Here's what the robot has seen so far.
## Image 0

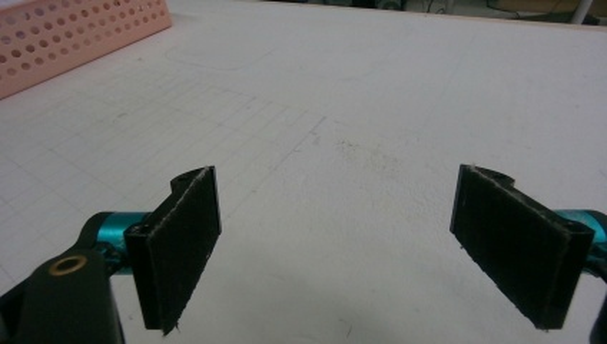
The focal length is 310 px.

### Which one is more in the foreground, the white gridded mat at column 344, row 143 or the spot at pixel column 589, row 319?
spot at pixel column 589, row 319

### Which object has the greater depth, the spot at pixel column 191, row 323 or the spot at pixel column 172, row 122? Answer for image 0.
spot at pixel column 172, row 122

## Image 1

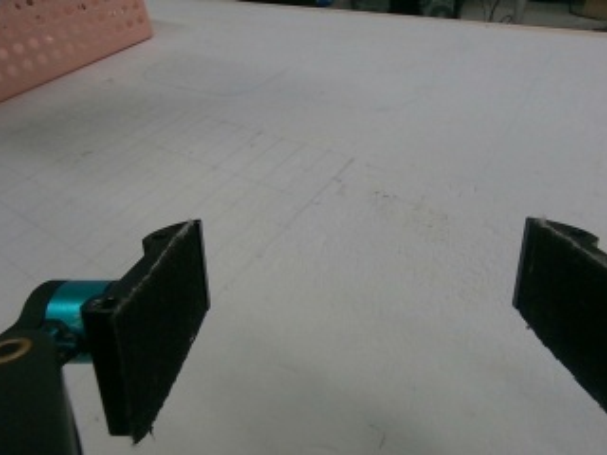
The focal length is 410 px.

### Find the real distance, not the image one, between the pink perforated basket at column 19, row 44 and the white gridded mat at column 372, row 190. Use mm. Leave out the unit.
378

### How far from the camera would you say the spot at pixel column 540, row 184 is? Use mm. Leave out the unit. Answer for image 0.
186

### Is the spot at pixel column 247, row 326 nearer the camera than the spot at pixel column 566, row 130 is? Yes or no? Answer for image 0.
yes

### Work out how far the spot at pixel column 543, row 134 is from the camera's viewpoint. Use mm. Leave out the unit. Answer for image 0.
218

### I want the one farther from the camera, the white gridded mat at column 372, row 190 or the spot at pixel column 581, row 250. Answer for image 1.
white gridded mat at column 372, row 190

